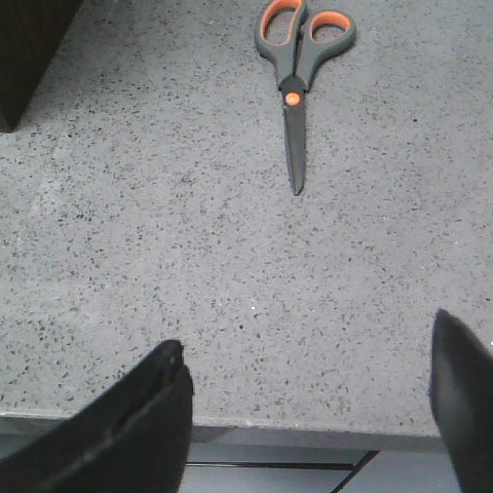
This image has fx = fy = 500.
Does the scissors appear on the right-hand side relative to the gripper? Answer: No
Forward distance along the approach axis, fingertips to the scissors? No need to be exact. Spell it out. Answer: Thirty-one centimetres
